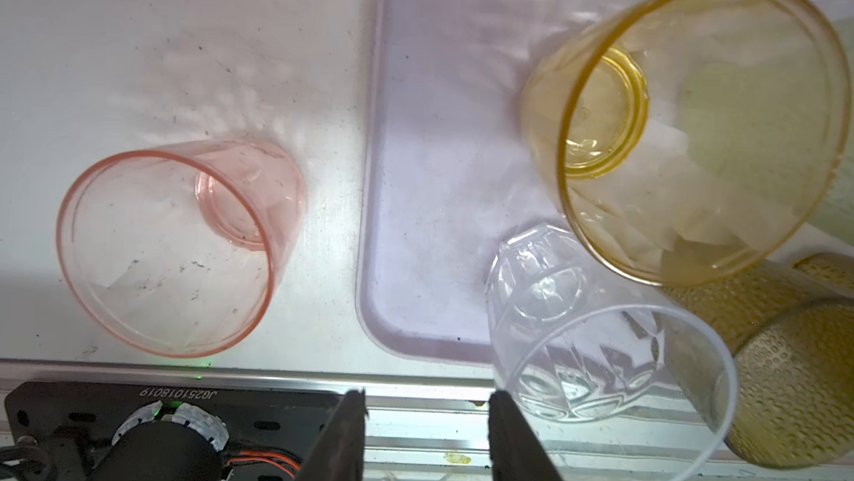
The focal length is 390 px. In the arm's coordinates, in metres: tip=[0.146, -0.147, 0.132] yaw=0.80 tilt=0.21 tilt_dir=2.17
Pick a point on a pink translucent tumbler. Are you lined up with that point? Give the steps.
Pink translucent tumbler: pixel (179, 220)
Spot straight below the gripper: (414, 233)
Offset right in the image: about -0.126 m
Offset up in the image: about 0.007 m
Image right, in the arm's axes = (cos(yaw), sin(yaw)) = (cos(0.80), sin(0.80)) = (0.697, 0.717)
Image up, in the arm's axes = (-sin(yaw), cos(yaw)) = (-0.717, 0.697)
Move = offset right * image right + offset up * image up = -0.126 * (0.697, 0.717) + 0.007 * (-0.717, 0.697) = (-0.093, -0.085) m
New position = tip + move = (0.146, -0.147) + (-0.093, -0.085) = (0.053, -0.232) m
Length of the move = sqrt((-0.093)^2 + (-0.085)^2) = 0.126 m
Lined up (within 0.02 m)? 0.126 >= 0.02, so no
